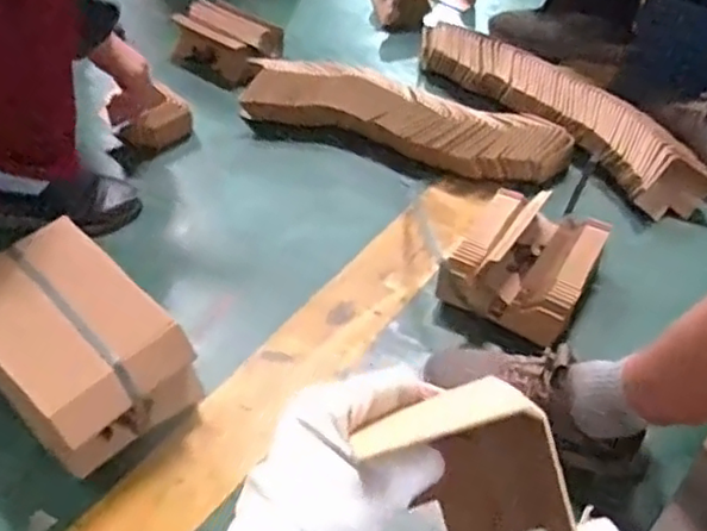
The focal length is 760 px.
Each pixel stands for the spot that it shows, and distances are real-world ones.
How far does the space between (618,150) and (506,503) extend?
0.924 metres

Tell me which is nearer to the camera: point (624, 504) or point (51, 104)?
point (624, 504)

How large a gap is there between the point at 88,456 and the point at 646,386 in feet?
1.839

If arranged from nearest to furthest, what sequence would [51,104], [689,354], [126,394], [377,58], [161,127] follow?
[689,354] → [126,394] → [51,104] → [161,127] → [377,58]

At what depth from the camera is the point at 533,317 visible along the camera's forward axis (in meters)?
0.985

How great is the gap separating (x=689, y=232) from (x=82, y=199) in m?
0.909

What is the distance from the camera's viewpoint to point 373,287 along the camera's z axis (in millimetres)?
1039

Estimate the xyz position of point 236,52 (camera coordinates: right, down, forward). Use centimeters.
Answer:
(-21.2, -38.4, 137.1)

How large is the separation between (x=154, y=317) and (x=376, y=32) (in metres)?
0.948

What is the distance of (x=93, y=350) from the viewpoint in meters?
0.789

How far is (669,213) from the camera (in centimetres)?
117.2

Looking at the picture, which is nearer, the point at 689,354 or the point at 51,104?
the point at 689,354

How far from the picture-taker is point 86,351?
0.784 meters

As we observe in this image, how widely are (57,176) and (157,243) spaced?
0.165 m

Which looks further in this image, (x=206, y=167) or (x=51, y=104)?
(x=206, y=167)

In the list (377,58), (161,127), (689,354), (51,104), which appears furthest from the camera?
(377,58)

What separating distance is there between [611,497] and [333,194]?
1.949ft

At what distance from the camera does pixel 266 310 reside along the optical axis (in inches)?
41.02

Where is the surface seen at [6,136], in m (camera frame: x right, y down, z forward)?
(-0.461, -0.172, 1.008)

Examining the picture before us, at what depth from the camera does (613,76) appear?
4.788 ft

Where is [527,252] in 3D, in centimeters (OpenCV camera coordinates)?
(23.7, -1.7, 103.1)

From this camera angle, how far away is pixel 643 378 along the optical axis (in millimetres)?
694

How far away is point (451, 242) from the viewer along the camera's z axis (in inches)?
43.18
